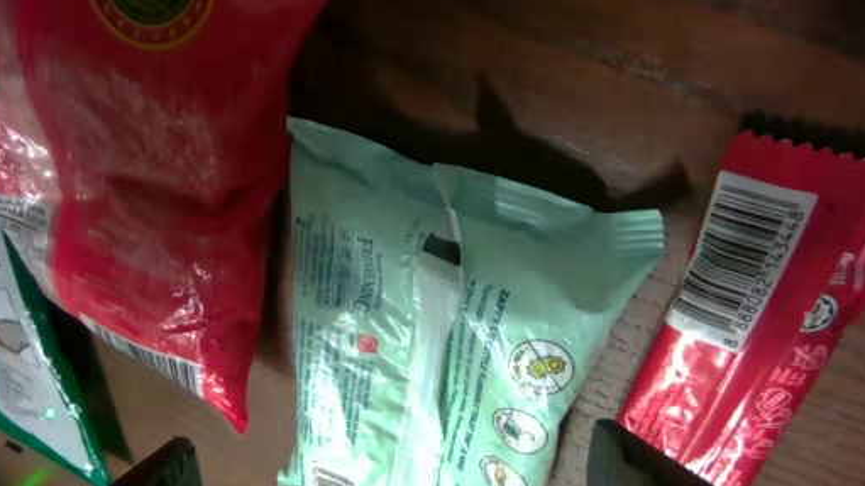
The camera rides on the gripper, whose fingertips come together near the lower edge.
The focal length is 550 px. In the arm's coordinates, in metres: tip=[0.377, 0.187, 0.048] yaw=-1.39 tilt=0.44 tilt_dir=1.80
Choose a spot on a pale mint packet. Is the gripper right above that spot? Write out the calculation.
Pale mint packet: at (466, 278)
Spot straight below the gripper: (452, 363)
Offset right in the image ≈ 0.002 m
Offset up in the image ≈ 0.023 m
Image right, in the arm's axes = (cos(yaw), sin(yaw)) = (cos(-1.39), sin(-1.39)) = (0.180, -0.984)
Image up, in the arm's axes = (-sin(yaw), cos(yaw)) = (0.984, 0.180)
Move = offset right * image right + offset up * image up = 0.002 * (0.180, -0.984) + 0.023 * (0.984, 0.180) = (0.023, 0.002) m
New position = tip + move = (0.377, 0.187) + (0.023, 0.002) = (0.400, 0.189) m
Distance to move = sqrt(0.023^2 + 0.002^2) = 0.023 m
Lined up (within 0.02 m)? 0.023 >= 0.02, so no
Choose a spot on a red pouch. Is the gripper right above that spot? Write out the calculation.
Red pouch: at (786, 275)
Spot straight below the gripper: (452, 363)
Offset right in the image ≈ 0.058 m
Offset up in the image ≈ 0.030 m
Image right, in the arm's axes = (cos(yaw), sin(yaw)) = (cos(-1.39), sin(-1.39)) = (0.180, -0.984)
Image up, in the arm's axes = (-sin(yaw), cos(yaw)) = (0.984, 0.180)
Move = offset right * image right + offset up * image up = 0.058 * (0.180, -0.984) + 0.030 * (0.984, 0.180) = (0.040, -0.052) m
New position = tip + move = (0.377, 0.187) + (0.040, -0.052) = (0.417, 0.135) m
Distance to move = sqrt(0.040^2 + (-0.052)^2) = 0.066 m
Lined up (within 0.02 m)? 0.066 >= 0.02, so no
